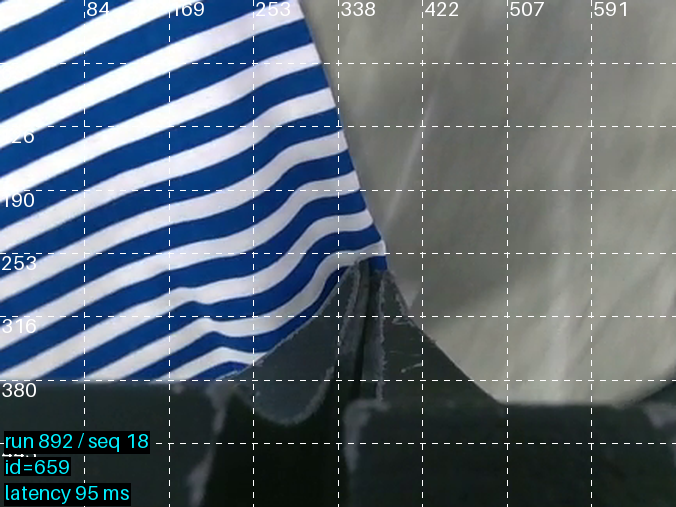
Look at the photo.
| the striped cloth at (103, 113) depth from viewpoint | 13.0cm |
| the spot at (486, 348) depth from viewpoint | 17.1cm |
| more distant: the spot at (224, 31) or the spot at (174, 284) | The spot at (174, 284) |
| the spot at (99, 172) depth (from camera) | 13.5cm |
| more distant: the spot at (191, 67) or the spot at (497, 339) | The spot at (497, 339) |
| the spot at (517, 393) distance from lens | 18.0cm |
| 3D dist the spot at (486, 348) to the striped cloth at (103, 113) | 11.4cm |
